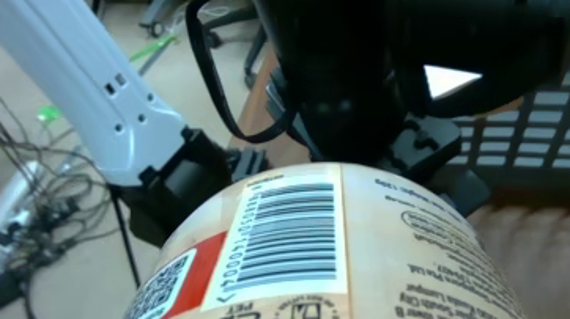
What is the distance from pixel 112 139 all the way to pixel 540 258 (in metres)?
0.398

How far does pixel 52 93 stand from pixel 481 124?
0.349m

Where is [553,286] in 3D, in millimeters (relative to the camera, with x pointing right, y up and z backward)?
(251, -119, -449)

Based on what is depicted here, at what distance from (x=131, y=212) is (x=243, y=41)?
183.1cm

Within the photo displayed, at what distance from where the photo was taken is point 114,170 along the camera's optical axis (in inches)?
14.79

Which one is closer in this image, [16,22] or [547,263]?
[16,22]

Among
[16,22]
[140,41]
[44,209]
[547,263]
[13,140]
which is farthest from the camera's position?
[140,41]

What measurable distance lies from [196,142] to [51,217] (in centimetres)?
147.9

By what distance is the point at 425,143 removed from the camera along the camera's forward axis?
0.250m

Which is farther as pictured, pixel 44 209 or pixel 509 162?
pixel 44 209

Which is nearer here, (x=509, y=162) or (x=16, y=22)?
(x=16, y=22)

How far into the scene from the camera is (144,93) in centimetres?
38.4

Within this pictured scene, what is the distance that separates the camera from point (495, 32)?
6.26 inches

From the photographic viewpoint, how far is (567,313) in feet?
1.412

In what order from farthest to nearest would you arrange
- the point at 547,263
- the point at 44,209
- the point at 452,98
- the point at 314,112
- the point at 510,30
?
the point at 44,209, the point at 547,263, the point at 314,112, the point at 452,98, the point at 510,30

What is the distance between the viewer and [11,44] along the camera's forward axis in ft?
1.089

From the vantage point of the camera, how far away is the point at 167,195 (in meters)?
0.389

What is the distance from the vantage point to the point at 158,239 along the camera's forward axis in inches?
16.04

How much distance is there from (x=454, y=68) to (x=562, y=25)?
0.038 m

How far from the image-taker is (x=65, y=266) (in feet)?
5.174

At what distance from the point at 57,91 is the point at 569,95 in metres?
0.392

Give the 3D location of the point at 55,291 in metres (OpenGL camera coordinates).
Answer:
(-0.664, -0.388, -1.518)

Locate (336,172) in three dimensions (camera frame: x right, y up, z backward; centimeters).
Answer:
(1.0, -0.2, -9.6)
